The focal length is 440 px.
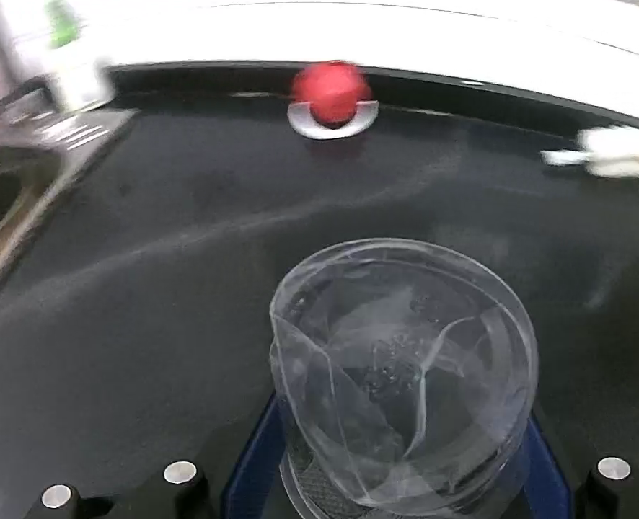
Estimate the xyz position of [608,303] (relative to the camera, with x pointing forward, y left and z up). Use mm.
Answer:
(284, -218, -33)

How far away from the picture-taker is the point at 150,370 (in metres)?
0.291

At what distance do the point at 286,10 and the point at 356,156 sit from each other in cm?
18.9

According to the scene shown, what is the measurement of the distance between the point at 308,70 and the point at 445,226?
25.2 cm

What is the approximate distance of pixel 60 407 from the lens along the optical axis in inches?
10.85

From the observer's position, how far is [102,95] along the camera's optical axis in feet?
1.805

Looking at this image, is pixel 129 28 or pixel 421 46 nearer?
pixel 421 46

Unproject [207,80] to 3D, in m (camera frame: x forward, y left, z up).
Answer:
(0.515, 0.147, 0.223)

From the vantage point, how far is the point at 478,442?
92 mm

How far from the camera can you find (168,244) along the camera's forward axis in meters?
0.365

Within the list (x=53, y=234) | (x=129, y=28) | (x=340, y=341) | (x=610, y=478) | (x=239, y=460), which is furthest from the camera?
(x=129, y=28)

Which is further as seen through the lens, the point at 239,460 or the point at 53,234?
the point at 53,234

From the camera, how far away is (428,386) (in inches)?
4.03

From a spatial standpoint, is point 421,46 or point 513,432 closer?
point 513,432

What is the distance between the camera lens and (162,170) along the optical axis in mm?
435

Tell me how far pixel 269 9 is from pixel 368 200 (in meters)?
0.254

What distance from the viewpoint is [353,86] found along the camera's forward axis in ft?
1.371

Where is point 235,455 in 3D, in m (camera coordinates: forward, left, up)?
(0.084, 0.018, -0.040)

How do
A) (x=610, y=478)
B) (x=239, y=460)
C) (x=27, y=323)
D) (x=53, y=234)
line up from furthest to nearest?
(x=53, y=234), (x=27, y=323), (x=239, y=460), (x=610, y=478)

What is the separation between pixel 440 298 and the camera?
112 millimetres

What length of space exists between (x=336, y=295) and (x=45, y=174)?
53.0 cm

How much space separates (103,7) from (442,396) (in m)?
0.626

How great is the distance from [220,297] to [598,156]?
0.363 m
